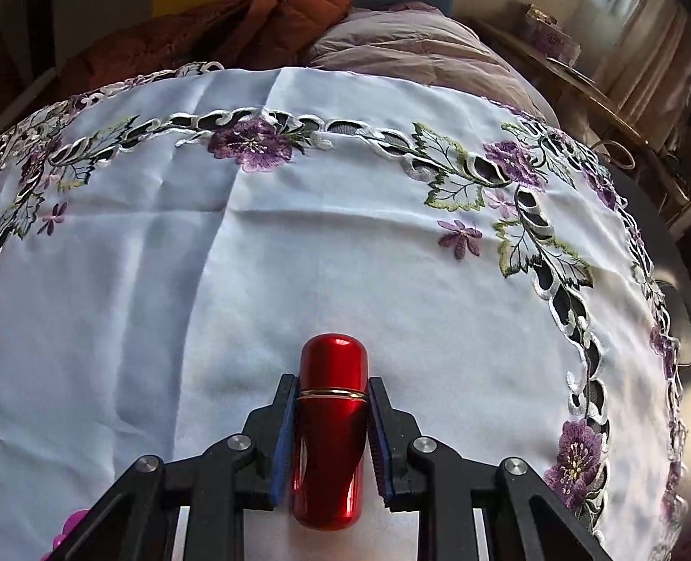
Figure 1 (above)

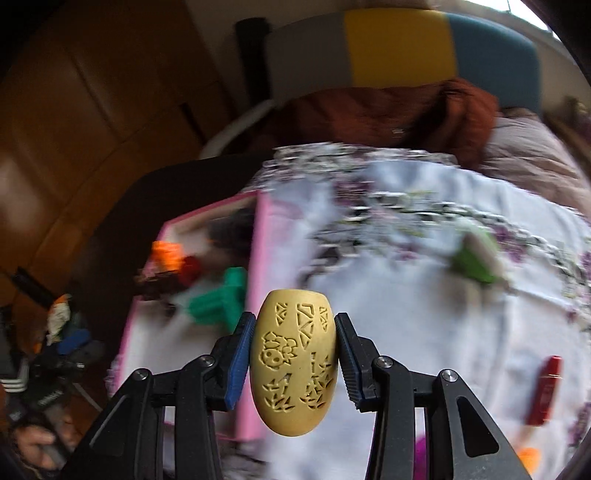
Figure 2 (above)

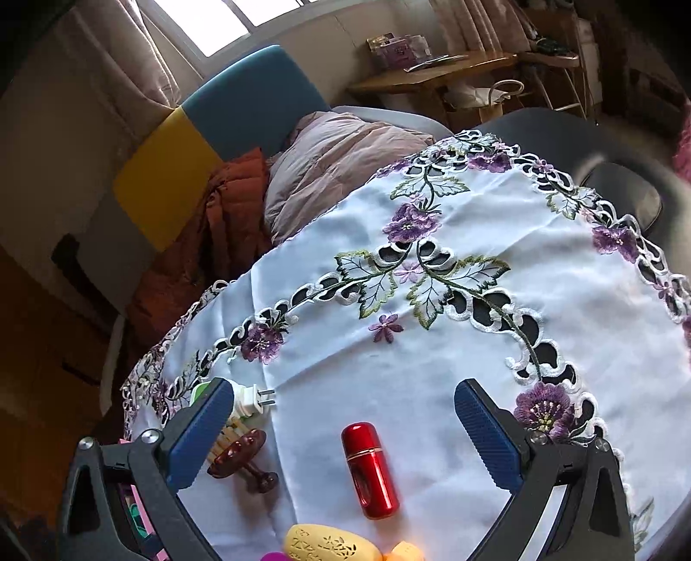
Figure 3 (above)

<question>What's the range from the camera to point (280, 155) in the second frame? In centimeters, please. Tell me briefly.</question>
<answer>Somewhere near 39 cm.</answer>
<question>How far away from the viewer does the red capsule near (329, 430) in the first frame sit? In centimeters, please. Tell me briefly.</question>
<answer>9 cm, roughly.</answer>
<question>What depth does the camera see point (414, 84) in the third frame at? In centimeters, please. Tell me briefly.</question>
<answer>53 cm.</answer>
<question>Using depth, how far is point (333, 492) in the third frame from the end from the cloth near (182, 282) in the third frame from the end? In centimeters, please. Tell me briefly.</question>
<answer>~11 cm</answer>
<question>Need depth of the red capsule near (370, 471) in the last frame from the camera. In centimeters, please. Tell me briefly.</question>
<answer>Close to 15 cm.</answer>
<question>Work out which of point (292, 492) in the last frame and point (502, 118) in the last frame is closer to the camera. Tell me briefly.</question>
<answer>Closer: point (292, 492) in the last frame</answer>
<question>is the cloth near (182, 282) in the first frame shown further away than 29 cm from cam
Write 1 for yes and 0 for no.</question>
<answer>0</answer>
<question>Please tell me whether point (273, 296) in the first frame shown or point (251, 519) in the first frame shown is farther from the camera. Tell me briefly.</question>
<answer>Point (273, 296) in the first frame shown, by depth.</answer>
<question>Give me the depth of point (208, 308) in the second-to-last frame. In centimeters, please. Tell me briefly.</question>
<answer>The depth is 21 cm.</answer>
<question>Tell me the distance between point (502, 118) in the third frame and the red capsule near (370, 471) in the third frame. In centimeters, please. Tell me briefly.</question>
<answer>Looks like 52 cm.</answer>
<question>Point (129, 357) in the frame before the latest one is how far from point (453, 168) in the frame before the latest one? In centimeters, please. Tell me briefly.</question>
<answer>Looks like 56 cm.</answer>
